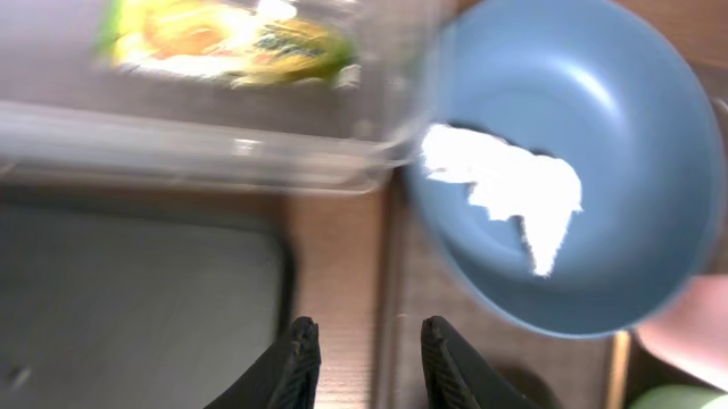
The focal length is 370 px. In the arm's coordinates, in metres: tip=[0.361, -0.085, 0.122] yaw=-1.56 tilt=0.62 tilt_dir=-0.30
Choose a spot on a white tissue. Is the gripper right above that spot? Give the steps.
White tissue: at (527, 185)
Going straight down, the gripper lands at: (317, 288)
Error right in the picture ≈ 0.124 m
Error up in the picture ≈ 0.064 m
Picture right, in the arm's axes = (cos(yaw), sin(yaw)) = (cos(-1.56), sin(-1.56)) = (0.011, -1.000)
Picture up, in the arm's axes = (-sin(yaw), cos(yaw)) = (1.000, 0.011)
Move = error right · picture right + error up · picture up = 0.124 · (0.011, -1.000) + 0.064 · (1.000, 0.011) = (0.065, -0.123) m
Goal = tip + move = (0.361, -0.085) + (0.065, -0.123) = (0.426, -0.208) m
Length of the move = √(0.065² + (-0.123)²) = 0.139 m
Lined up (within 0.02 m)? 0.139 ≥ 0.02, so no
